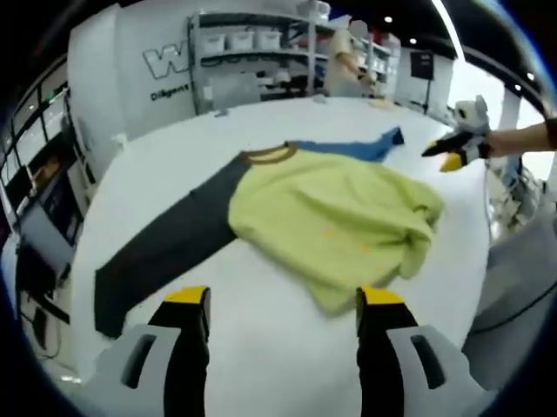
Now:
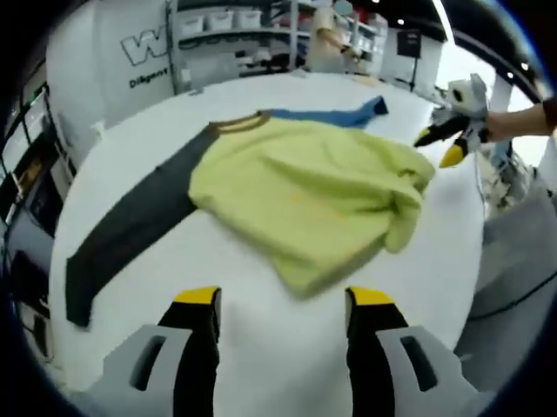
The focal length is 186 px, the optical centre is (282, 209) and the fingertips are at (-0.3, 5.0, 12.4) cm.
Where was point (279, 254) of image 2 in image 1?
[314, 281]
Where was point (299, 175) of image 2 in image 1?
[326, 209]
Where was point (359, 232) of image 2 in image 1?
[380, 263]
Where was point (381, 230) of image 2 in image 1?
[397, 261]
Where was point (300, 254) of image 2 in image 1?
[331, 280]
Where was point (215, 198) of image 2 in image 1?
[257, 229]
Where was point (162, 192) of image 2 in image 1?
[200, 218]
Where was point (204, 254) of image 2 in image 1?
[246, 279]
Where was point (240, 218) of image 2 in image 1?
[280, 249]
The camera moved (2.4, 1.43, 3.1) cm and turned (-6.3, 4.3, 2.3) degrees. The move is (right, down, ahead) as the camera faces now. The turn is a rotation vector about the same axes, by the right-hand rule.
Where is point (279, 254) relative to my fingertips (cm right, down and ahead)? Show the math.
Same point in image 1: (314, 281)
Lens distortion: too large to triangulate
Estimated depth ≈ 16.4 cm
Right of the camera = (x - centre x) × depth / focal length = (279 - 282) × 16.4 / 186 = -0.3 cm
Down from the camera = (y - centre y) × depth / focal length = (254 - 209) × 16.4 / 186 = 4.0 cm
Offset = (right, down, depth) - fingertips = (-0.3, 4.0, 16.4) - (-0.3, 5.0, 12.4) = (0.0, -1.0, 4.0) cm
If I closed now, would that point be between the fingertips? no
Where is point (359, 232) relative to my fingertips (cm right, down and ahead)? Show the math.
Same point in image 1: (380, 263)
Lens distortion: too large to triangulate
Estimated depth ≈ 17.4 cm
Right of the camera ≈ 7.7 cm
Down from the camera ≈ 2.3 cm
Offset = (right, down, depth) - fingertips = (7.7, 2.3, 17.4) - (-0.3, 5.0, 12.4) = (8.0, -2.7, 5.0) cm
If I closed now, would that point be between the fingertips? no
